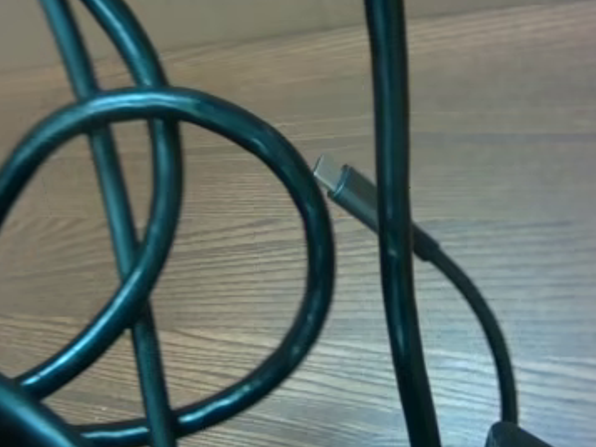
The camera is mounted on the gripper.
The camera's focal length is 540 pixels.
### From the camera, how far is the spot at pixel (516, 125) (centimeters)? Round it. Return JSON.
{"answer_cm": 53}

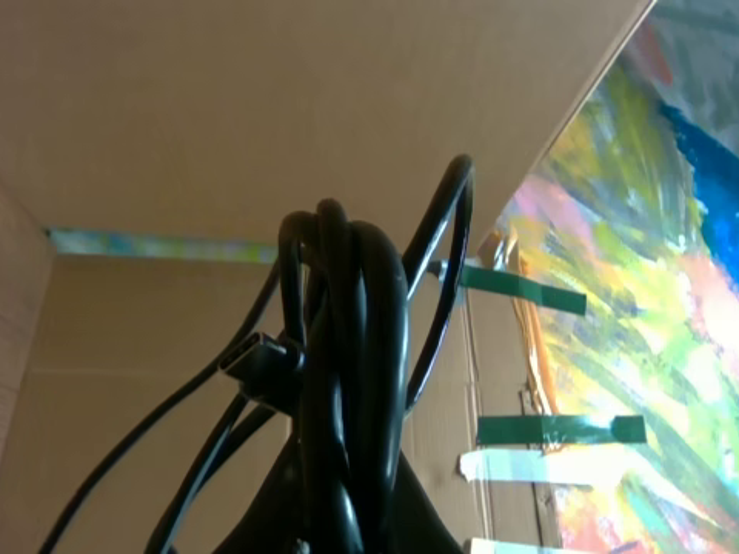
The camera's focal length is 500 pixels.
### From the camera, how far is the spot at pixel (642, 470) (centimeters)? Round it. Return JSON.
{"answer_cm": 87}

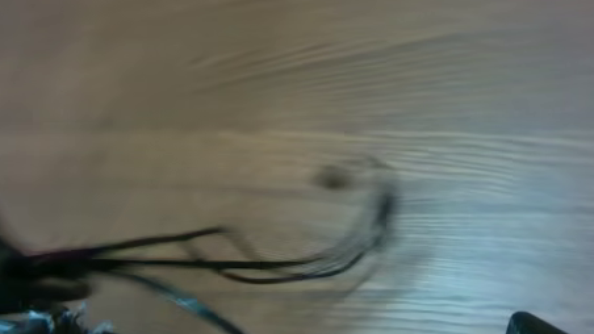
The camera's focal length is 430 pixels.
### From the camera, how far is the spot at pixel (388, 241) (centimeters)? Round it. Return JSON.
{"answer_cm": 43}

